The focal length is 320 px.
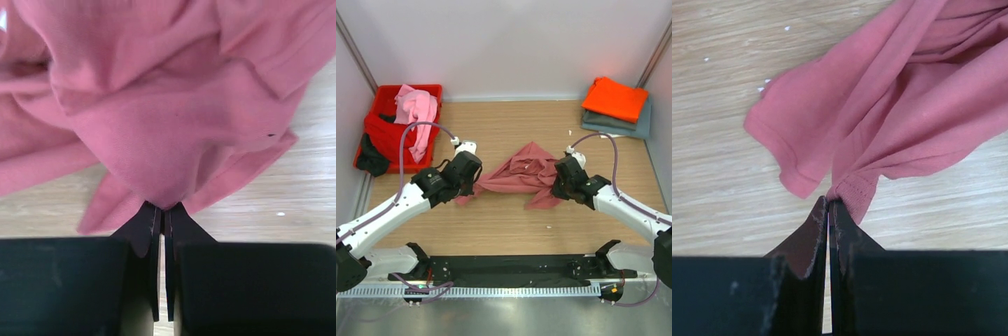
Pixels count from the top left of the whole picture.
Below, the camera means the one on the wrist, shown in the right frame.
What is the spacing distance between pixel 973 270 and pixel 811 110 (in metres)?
0.275

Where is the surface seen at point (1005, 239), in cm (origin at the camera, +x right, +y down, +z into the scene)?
(16.5, 7.1, 31.2)

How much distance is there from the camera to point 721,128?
302 millimetres

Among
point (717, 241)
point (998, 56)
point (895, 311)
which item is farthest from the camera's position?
point (717, 241)

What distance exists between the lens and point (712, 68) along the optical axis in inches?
11.54

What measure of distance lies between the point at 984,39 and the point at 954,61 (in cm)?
3.1

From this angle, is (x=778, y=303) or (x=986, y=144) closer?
(x=778, y=303)

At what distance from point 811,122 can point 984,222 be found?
0.647ft

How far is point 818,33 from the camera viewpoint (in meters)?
0.285

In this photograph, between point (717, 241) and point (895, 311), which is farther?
point (717, 241)

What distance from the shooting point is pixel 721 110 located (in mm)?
300

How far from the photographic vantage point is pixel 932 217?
1.020ft

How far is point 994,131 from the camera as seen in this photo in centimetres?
27.3

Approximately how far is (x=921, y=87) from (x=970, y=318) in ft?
0.917

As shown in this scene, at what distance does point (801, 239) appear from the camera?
94 millimetres

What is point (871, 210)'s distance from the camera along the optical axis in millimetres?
311

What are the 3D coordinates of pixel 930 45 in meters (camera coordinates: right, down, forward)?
(0.082, -0.111, 0.282)

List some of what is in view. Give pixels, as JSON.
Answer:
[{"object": "pink cloth", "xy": [933, 92]}]
